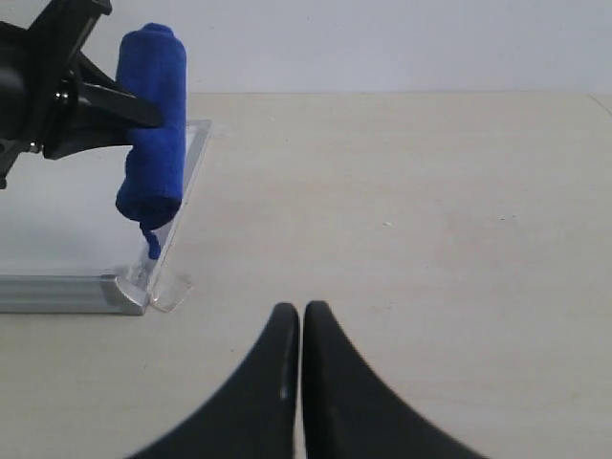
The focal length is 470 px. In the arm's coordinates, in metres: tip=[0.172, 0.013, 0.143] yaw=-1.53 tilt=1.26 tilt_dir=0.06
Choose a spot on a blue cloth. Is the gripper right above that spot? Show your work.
Blue cloth: pixel (161, 163)
Spot straight below the gripper: below the picture
Gap right in the picture ~ -0.097 m
Gap up in the picture ~ 0.192 m
Picture right, in the arm's axes = (cos(yaw), sin(yaw)) = (cos(-1.53), sin(-1.53)) = (0.041, -0.999)
Picture up, in the arm's axes = (-sin(yaw), cos(yaw)) = (0.999, 0.041)
Move = gap right * picture right + gap up * picture up = -0.097 * (0.041, -0.999) + 0.192 * (0.999, 0.041) = (0.188, 0.105) m
Goal = tip + move = (0.172, 0.013) + (0.188, 0.105) = (0.360, 0.118) m
Distance to move = sqrt(0.188**2 + 0.105**2) = 0.215 m
Lined up (within 0.02 m)? 0.215 >= 0.02, so no
